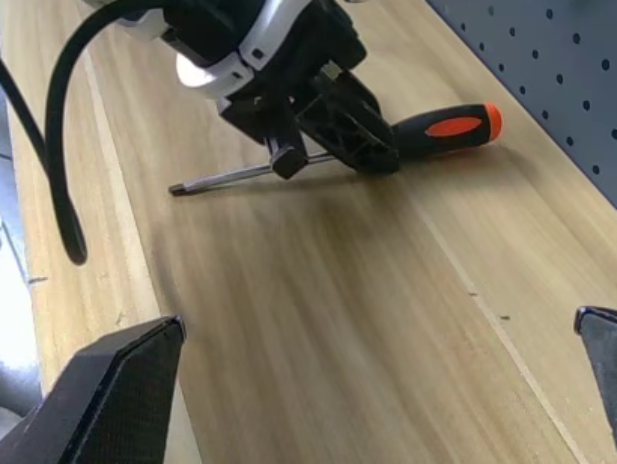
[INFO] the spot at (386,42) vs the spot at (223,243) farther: the spot at (386,42)
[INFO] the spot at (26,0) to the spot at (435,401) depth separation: 8.2 inches
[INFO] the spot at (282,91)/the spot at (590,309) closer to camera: the spot at (590,309)
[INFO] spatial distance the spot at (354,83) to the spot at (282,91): 1.8 inches
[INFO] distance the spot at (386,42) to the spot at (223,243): 7.6 inches
